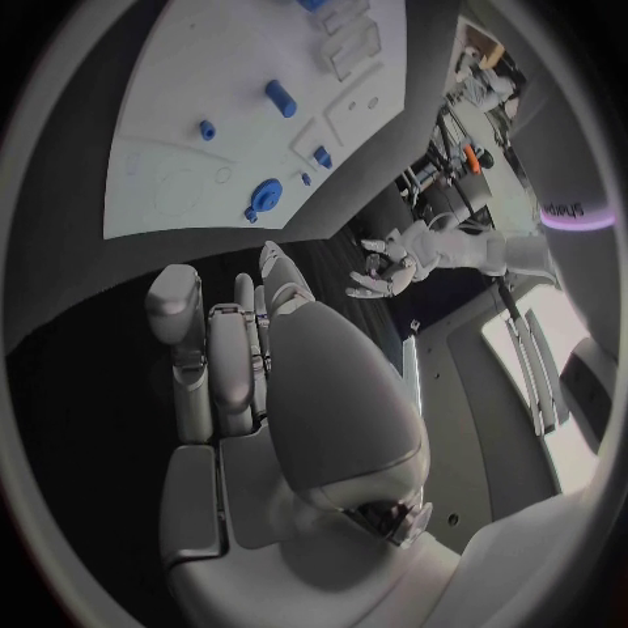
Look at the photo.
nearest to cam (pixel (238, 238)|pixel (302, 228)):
Pixel (238, 238)
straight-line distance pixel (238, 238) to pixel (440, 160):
39.4 inches
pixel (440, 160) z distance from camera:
24.4 inches
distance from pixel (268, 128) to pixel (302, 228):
15.4 inches
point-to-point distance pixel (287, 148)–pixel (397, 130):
12.8 inches
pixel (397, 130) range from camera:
12.6 inches
